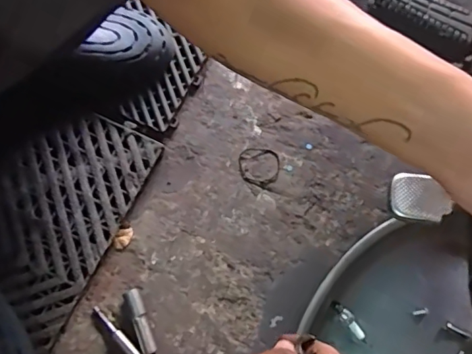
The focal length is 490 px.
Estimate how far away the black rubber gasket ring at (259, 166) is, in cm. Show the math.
Opposite edges: (238, 168), (281, 168)
Physical size ≈ 5.9 cm
Size in pixels = 281 - 238 = 43 px
Depth = focal length * physical size / size in pixels = 490 * 5.9 / 43 = 67.2 cm
